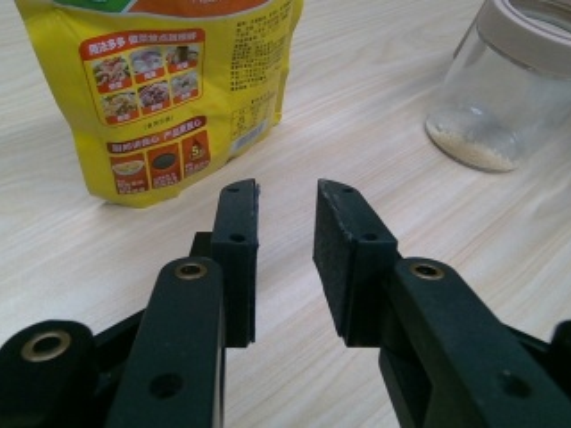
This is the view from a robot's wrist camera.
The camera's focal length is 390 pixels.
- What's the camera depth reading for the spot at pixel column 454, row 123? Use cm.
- 27.0 cm
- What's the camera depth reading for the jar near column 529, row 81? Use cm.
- 22.8 cm
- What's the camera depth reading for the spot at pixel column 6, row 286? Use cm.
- 17.1 cm
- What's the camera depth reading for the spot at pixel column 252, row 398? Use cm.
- 16.2 cm
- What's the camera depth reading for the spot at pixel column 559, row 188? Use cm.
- 28.2 cm
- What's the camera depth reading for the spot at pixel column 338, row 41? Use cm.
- 36.1 cm
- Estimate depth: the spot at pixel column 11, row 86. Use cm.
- 25.3 cm
